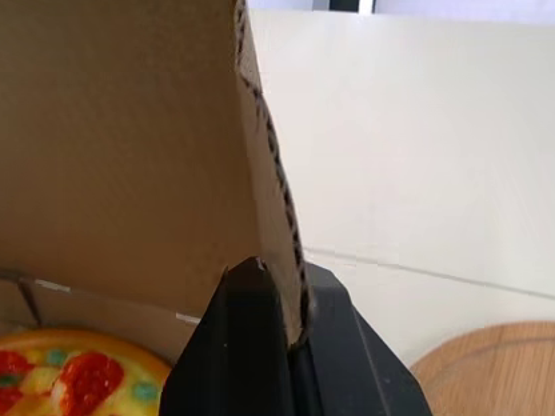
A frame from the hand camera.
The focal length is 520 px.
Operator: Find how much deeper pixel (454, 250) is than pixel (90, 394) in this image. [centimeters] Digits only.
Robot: 10.5
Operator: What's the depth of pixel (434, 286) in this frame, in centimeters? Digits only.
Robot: 30.3
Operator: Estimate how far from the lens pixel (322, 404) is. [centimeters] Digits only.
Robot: 6.1
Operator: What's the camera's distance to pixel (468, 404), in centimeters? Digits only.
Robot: 23.8
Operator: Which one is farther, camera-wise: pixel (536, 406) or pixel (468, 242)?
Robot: pixel (468, 242)
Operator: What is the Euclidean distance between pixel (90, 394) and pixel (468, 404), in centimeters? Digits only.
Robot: 16.9
